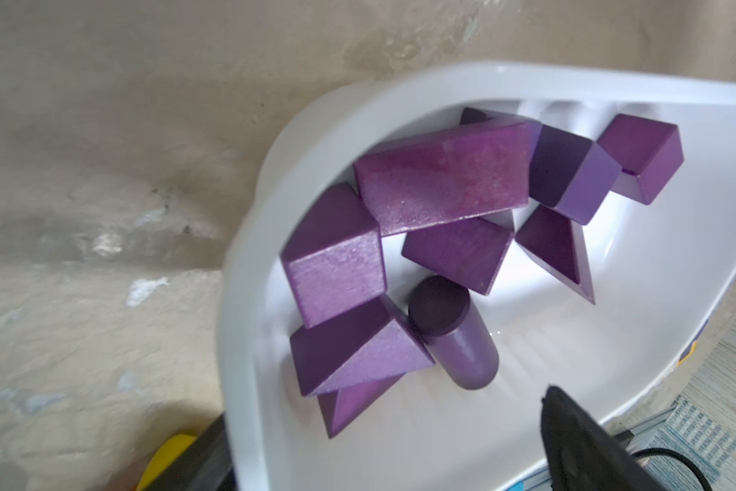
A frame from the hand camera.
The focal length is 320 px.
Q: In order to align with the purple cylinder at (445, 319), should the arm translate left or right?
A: With respect to the fingers, the purple cylinder at (445, 319) is located on the right.
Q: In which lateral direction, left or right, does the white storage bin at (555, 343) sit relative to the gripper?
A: The side of the gripper that the white storage bin at (555, 343) is on is the right.
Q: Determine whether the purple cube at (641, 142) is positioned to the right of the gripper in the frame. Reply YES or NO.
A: YES
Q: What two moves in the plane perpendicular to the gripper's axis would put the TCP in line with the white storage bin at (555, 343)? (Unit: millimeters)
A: Aligning the claw with the white storage bin at (555, 343) in the gripper's own frame takes 90 mm right and 63 mm down.
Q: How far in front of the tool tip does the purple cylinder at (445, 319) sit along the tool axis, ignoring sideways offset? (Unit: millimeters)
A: The forward offset of the purple cylinder at (445, 319) from the gripper's fingertips along the gripper's pointing direction is 40 mm.
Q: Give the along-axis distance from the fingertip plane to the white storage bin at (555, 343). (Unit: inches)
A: Projected onto the approach axis, the distance from the fingertips to the white storage bin at (555, 343) comes to 3.1 in.
